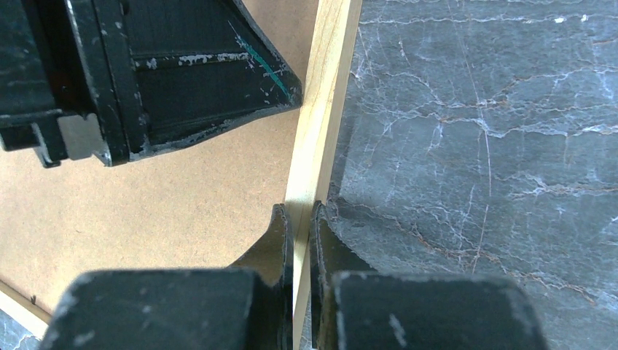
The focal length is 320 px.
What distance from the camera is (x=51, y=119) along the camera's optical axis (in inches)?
2.35

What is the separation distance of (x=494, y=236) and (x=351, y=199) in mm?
61

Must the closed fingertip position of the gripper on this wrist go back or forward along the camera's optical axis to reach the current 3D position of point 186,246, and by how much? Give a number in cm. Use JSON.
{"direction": "forward", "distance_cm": 3.8}

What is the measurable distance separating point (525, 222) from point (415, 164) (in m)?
0.047

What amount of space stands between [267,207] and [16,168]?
0.835 feet

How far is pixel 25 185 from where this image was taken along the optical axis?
26.4 cm

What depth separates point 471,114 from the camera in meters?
0.129

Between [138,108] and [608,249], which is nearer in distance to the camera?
[138,108]

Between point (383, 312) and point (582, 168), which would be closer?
point (383, 312)

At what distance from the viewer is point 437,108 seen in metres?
0.134

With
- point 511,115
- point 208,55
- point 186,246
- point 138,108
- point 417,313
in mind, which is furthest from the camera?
point 186,246

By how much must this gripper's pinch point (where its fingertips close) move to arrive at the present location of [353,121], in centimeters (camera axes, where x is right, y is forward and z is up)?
(2.3, 0.1, 4.3)

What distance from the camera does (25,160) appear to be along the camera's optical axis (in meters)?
0.263

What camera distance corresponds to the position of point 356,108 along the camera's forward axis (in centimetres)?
14.9

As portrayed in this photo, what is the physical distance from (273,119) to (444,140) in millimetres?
81

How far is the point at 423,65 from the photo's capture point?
0.137 m

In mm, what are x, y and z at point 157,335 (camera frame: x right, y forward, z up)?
(-14, 30, -15)

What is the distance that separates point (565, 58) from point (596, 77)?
12 mm

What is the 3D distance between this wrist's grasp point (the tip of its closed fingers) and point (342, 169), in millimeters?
28

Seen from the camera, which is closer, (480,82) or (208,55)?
(208,55)

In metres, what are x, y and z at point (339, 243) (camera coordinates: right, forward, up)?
(0.010, 0.096, -0.020)

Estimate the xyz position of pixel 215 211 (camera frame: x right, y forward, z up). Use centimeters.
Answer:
(-5.2, 17.7, -2.0)

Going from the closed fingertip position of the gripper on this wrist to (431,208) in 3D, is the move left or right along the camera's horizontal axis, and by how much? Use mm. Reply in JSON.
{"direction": "right", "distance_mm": 55}

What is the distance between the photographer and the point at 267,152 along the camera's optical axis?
16.2 cm

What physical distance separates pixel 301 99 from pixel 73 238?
0.701 ft

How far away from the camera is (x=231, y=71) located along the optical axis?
0.354 ft

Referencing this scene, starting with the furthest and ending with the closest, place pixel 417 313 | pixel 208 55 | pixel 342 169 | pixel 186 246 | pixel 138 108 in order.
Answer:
pixel 186 246, pixel 342 169, pixel 208 55, pixel 138 108, pixel 417 313
